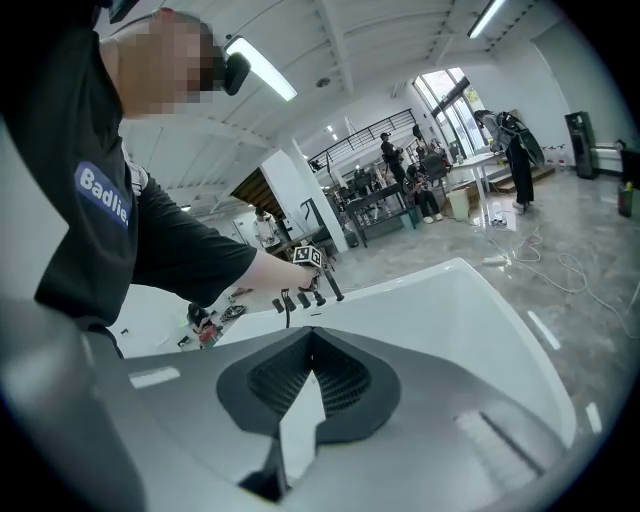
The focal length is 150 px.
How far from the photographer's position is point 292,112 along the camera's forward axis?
2.23 m

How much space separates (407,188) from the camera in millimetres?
2586

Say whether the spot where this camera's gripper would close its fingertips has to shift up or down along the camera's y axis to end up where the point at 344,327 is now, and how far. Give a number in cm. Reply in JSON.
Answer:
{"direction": "down", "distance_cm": 30.8}

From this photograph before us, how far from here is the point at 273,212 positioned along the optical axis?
5130 millimetres

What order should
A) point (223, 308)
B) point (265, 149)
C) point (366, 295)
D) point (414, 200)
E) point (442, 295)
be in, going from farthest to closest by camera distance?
point (223, 308) > point (265, 149) > point (414, 200) > point (366, 295) > point (442, 295)

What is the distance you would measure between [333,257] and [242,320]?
7.566 feet

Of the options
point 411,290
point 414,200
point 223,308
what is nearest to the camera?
point 411,290

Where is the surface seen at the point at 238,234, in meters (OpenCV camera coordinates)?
(-2.746, -0.616, 4.928)

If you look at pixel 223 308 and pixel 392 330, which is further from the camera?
pixel 223 308

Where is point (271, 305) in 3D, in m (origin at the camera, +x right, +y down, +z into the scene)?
(-0.820, 0.975, 2.590)

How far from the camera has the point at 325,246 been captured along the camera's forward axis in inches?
130.01

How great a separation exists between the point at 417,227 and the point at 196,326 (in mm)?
4697

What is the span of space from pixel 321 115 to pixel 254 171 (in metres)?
2.27

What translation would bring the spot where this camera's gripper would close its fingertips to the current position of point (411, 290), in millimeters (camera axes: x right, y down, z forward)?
(409, 110, 459)

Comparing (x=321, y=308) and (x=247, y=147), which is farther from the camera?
(x=247, y=147)

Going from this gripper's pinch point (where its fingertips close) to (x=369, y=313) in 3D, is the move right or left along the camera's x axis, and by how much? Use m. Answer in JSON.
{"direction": "right", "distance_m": 0.245}

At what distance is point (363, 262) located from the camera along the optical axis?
2344 mm

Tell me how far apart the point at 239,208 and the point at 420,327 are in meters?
6.04

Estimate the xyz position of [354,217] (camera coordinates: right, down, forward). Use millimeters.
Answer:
(699, -638, 2689)

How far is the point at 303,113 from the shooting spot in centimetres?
237.8

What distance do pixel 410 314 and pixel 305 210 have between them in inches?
137.79

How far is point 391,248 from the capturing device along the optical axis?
2.26 meters

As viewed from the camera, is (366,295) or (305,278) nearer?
(305,278)

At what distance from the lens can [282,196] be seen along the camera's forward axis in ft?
11.37

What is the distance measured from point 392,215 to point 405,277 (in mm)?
2250

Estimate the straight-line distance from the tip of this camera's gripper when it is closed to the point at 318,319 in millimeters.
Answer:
721

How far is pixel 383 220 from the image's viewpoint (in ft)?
8.47
